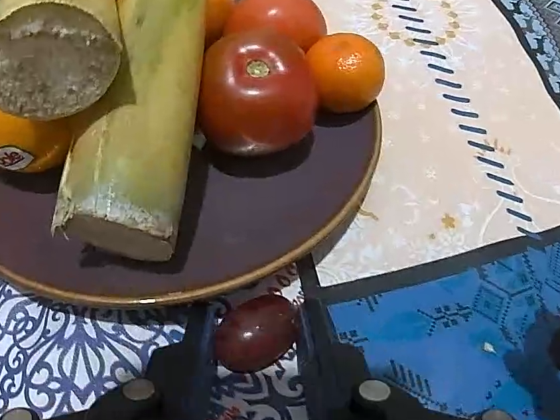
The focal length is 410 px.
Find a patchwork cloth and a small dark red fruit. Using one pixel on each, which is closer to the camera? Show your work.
Patchwork cloth: at (458, 101), depth ≈ 19.0 cm
Small dark red fruit: at (257, 331), depth ≈ 11.7 cm
Comparison: 11.7 < 19.0
Answer: small dark red fruit
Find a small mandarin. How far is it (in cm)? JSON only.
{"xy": [345, 71], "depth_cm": 15.3}
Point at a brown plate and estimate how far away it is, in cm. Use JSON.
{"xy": [292, 240], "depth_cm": 12.6}
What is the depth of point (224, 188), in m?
0.15
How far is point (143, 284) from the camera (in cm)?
11.3
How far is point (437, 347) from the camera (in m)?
0.13
